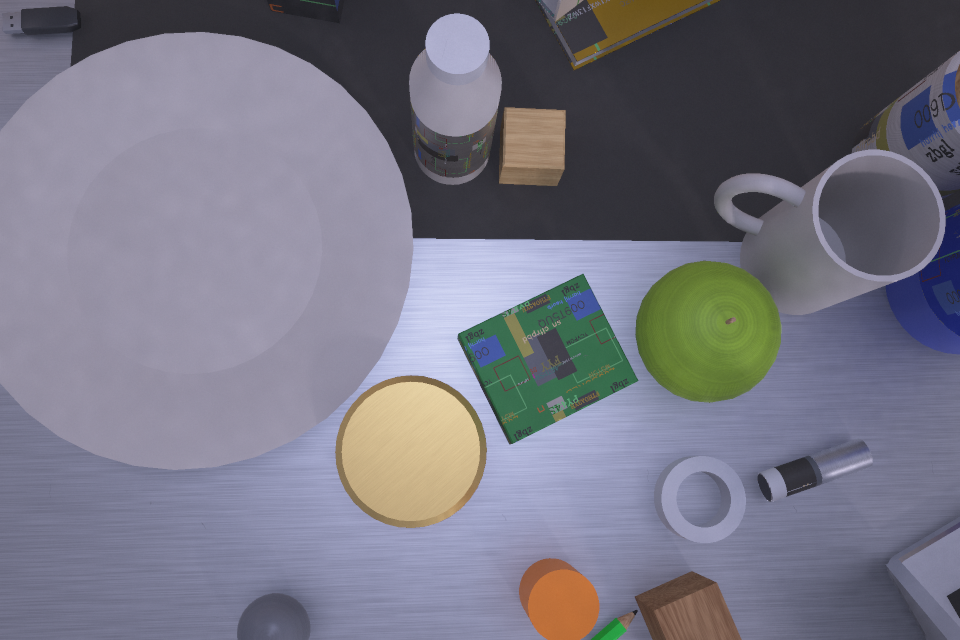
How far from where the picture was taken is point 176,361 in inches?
21.22

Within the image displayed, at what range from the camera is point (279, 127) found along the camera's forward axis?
0.558 meters

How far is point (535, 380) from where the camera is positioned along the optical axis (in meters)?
0.526

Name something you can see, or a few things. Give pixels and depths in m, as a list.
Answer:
- cube [532,146]: 0.535 m
- can [411,451]: 0.508 m

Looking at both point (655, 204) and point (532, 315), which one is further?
point (655, 204)

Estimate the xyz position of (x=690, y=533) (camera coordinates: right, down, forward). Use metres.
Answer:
(0.121, 0.123, 0.524)

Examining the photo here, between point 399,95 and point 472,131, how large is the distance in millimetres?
114

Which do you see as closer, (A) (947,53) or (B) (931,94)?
(B) (931,94)

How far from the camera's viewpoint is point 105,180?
1.813 ft

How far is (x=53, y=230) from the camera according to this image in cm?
54.4

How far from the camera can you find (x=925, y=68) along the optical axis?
593mm

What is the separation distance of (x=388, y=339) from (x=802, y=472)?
0.835ft

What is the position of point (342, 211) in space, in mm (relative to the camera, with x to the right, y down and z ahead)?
(-83, -66, 552)

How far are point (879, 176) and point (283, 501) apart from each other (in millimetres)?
380

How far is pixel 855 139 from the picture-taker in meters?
0.576

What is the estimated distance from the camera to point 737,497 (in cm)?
52.9

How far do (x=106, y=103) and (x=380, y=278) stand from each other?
0.198m

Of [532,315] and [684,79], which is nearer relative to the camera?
[532,315]
